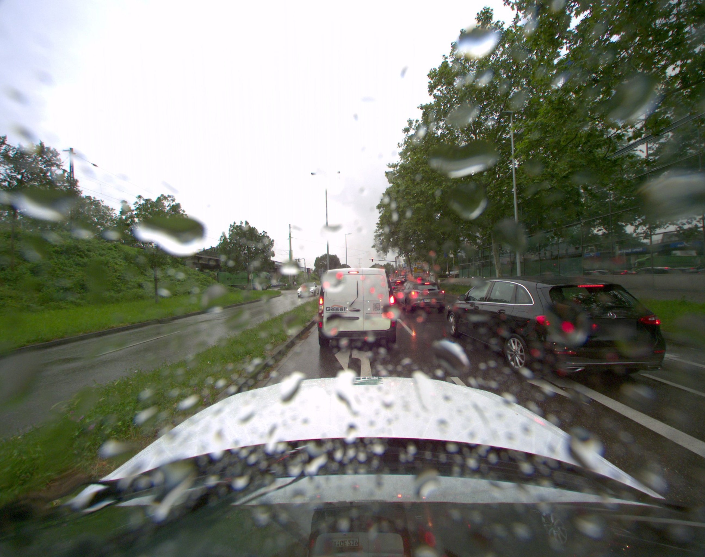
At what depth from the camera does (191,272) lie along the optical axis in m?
32.4

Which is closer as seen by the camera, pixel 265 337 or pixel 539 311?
pixel 539 311

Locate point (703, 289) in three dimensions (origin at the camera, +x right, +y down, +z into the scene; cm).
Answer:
(1824, 65, 1389)

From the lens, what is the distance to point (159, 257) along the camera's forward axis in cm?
1818

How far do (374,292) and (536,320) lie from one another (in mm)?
2862

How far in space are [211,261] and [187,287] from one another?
2625cm

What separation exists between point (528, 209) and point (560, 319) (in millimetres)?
14055

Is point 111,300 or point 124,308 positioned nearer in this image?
point 124,308

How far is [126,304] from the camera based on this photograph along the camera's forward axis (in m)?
17.5

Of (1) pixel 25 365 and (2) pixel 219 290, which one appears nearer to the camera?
(1) pixel 25 365

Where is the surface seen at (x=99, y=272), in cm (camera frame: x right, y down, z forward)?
(-2042, -36, 2089)

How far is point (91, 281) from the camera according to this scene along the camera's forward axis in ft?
61.5

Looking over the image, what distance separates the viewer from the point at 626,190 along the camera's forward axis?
25.4 ft

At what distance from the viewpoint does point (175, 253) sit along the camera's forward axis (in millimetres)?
20453

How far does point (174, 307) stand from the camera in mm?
16907

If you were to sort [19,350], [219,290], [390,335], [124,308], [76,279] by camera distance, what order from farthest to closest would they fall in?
[219,290] > [76,279] > [124,308] > [19,350] > [390,335]

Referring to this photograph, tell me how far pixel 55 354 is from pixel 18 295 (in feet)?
30.2

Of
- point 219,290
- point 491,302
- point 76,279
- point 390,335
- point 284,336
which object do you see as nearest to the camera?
point 491,302

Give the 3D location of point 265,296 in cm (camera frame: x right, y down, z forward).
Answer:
(-954, 201, 2746)

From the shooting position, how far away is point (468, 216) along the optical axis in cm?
1772

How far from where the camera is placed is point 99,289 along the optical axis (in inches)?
723

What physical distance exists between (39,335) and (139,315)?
460cm

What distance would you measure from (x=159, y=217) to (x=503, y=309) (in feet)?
64.0
